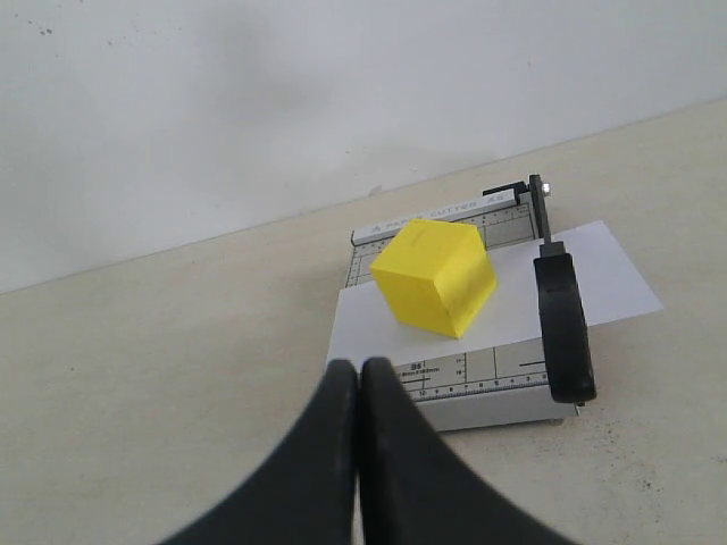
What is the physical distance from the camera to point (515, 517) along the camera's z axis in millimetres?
65

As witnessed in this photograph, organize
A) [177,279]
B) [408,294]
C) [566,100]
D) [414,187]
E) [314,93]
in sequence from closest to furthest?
[408,294], [566,100], [314,93], [414,187], [177,279]

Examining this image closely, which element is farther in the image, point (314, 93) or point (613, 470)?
point (314, 93)

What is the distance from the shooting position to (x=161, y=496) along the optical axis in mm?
465

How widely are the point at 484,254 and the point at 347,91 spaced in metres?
0.298

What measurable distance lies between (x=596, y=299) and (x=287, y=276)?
0.343 meters

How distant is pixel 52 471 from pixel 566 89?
2.099ft

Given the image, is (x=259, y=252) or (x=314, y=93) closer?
(x=314, y=93)

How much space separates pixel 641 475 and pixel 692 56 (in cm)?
41.3

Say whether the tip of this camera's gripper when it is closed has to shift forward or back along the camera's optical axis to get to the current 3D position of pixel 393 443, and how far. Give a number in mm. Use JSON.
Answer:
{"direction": "back", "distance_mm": 37}

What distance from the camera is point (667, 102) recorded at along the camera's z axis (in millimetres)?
572

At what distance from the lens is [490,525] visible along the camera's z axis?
0.062 m

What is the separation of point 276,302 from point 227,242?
205 millimetres

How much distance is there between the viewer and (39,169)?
781 mm

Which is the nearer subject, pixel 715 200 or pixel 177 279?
pixel 715 200

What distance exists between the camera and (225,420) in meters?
0.503

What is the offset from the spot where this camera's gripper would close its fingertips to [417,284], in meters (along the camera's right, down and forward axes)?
(0.040, -0.007, 0.270)

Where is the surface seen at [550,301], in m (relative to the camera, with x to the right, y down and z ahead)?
(0.093, 0.026, 0.275)

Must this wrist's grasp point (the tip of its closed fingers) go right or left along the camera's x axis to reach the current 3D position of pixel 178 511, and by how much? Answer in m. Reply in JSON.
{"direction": "left", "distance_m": 0.143}

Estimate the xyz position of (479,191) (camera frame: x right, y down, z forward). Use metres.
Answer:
(0.130, -0.063, 0.614)

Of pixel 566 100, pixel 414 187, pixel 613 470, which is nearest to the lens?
pixel 613 470

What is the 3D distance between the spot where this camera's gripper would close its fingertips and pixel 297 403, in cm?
37.9

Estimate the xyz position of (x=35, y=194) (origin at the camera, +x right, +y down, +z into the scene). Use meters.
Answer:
(-0.469, -0.078, 0.813)

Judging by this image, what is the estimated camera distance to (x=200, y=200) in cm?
76.6

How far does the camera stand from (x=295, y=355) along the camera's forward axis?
0.529 m

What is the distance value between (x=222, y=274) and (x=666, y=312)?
1.668 ft

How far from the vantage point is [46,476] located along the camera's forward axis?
54.9 cm
